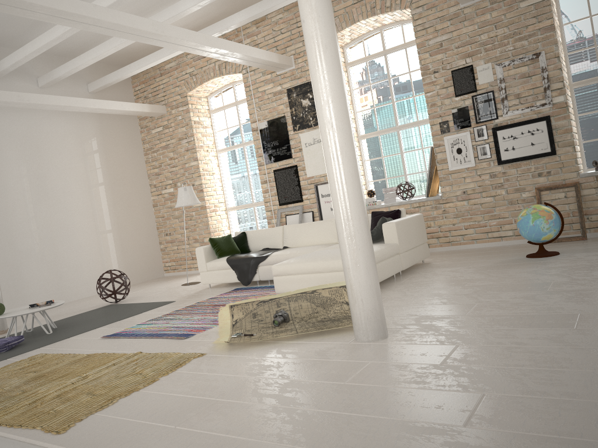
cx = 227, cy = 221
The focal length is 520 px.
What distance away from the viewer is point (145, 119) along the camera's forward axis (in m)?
11.6

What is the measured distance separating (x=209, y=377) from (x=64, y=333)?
3311 mm

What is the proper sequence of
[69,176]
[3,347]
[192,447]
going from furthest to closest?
1. [69,176]
2. [3,347]
3. [192,447]

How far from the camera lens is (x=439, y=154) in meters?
7.85

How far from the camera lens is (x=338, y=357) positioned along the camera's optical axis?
351 centimetres

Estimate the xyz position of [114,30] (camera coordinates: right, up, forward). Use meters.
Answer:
(-1.35, 2.29, 6.23)

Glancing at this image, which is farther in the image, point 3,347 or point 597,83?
point 597,83

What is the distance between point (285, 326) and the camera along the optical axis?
4.69m

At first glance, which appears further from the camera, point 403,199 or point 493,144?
point 403,199

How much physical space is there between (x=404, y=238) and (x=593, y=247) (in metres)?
2.12

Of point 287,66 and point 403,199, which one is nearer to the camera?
point 403,199

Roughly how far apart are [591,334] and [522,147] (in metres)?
4.79

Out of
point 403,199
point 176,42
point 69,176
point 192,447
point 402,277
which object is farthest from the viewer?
point 69,176

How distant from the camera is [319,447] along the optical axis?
2.27 meters

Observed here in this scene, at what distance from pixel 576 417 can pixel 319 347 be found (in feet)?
6.04

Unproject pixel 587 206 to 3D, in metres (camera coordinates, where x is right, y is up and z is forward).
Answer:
(4.70, 0.19, 6.80)

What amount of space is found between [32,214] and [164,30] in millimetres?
4513

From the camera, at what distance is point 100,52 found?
867cm

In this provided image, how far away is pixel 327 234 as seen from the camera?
763cm

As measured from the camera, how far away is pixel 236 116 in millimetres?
10914

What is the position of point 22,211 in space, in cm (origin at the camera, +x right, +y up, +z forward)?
(-364, 18, 926)

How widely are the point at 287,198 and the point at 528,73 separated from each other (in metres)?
4.20

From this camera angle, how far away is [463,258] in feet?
22.5
